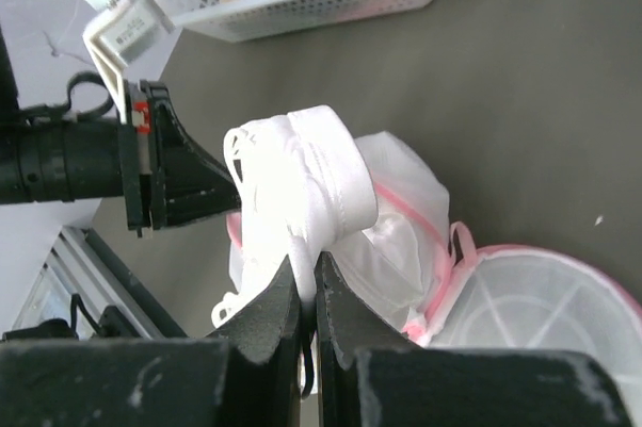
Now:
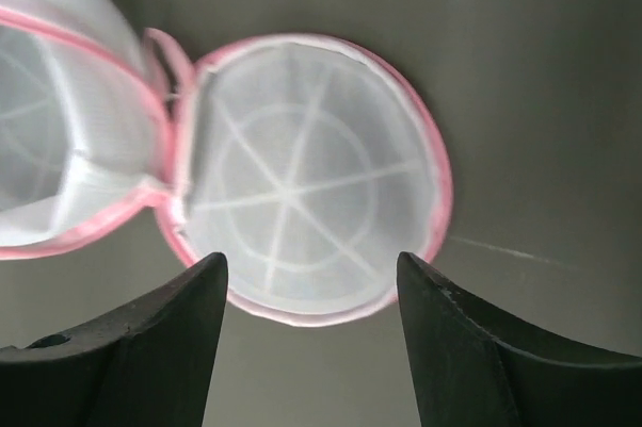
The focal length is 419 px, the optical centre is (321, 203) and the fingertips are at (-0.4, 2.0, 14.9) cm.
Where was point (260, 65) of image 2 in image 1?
[525, 266]
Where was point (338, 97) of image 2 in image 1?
[581, 307]
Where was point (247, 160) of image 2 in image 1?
[495, 327]
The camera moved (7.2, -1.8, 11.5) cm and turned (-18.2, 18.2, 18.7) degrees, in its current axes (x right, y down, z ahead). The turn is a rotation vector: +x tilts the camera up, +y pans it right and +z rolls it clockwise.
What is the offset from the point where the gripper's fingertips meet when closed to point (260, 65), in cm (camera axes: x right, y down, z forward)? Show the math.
Match in image 1: (525, 266)
Lens distortion: small
With the camera's turn undone = (525, 266) rotated by (18.2, -18.2, -18.7) degrees = (370, 90)
Parallax in x = 370 - 260 = 110 px
Pixels from centre = 370 - 321 = 49 px
Depth = (focal length × move right - pixels from centre × move ahead) / parallax = (419 × 7.2 - 49 × 11.5) / 110 = (3016.8 - 563.5) / 110 = 2453.3 / 110 = 22.3 cm
Right of the camera = (x - centre x) × depth / focal length = (260 - 321) × 22.3 / 419 = -3.2 cm
Down from the camera = (y - centre y) × depth / focal length = (65 - 203) × 22.3 / 419 = -7.3 cm
From the fingertips = (right, down, depth) - fingertips = (-3.2, -7.3, 22.3) - (-0.4, 2.0, 14.9) = (-2.8, -9.3, 7.4) cm
Between the fingers? no
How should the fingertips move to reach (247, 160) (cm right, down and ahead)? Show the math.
Match in image 1: (495, 327)
Lens distortion: small
With the camera's turn undone = (495, 327) rotated by (18.2, -18.2, -18.7) degrees = (358, 152)
Parallax in x = 358 - 247 = 111 px
Pixels from centre = 358 - 321 = 37 px
Depth = (focal length × move right - pixels from centre × move ahead) / parallax = (419 × 7.2 - 37 × 11.5) / 111 = (3016.8 - 425.5) / 111 = 2591.3 / 111 = 23.3 cm
Right of the camera = (x - centre x) × depth / focal length = (247 - 321) × 23.3 / 419 = -4.1 cm
Down from the camera = (y - centre y) × depth / focal length = (160 - 203) × 23.3 / 419 = -2.4 cm
From the fingertips = (right, down, depth) - fingertips = (-4.1, -2.4, 23.3) - (-0.4, 2.0, 14.9) = (-3.7, -4.4, 8.4) cm
Between the fingers? no
